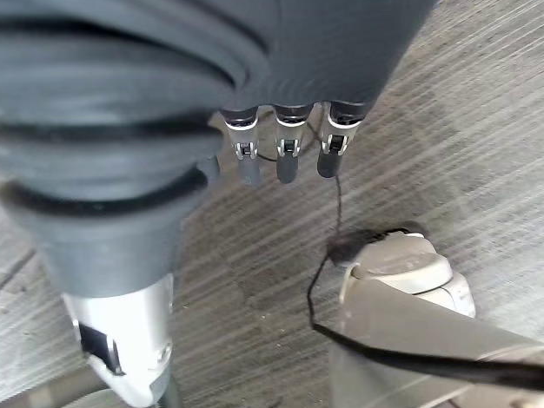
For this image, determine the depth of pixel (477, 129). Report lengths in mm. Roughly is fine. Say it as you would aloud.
Five hundred seventy-six millimetres.
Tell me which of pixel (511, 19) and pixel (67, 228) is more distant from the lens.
Pixel (511, 19).
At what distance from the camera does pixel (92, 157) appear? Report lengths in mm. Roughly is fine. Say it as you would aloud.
Forty-seven millimetres.
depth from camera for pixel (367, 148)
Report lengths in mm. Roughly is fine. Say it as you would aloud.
Six hundred twenty-one millimetres.
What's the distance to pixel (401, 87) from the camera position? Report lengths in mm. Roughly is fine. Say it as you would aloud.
Six hundred seven millimetres.
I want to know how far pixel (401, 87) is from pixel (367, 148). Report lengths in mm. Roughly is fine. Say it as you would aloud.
One hundred thirty-nine millimetres.
